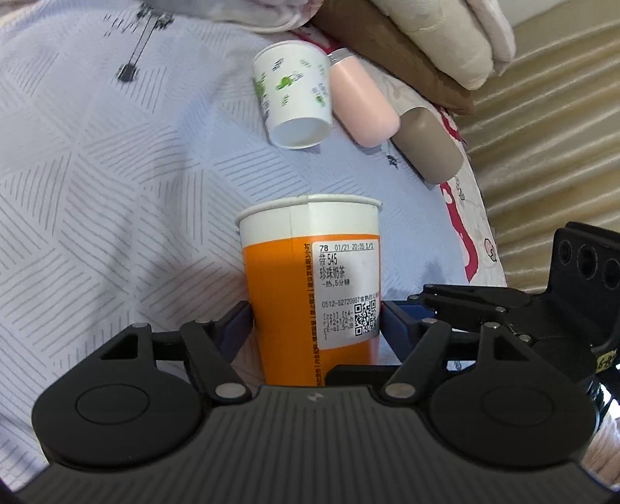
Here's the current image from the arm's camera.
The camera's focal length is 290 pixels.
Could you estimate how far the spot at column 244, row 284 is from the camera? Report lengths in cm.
17.8 cm
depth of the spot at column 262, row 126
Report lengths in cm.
23.2 cm
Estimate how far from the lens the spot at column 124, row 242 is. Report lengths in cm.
13.3 cm
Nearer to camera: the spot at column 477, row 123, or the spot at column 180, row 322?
the spot at column 180, row 322
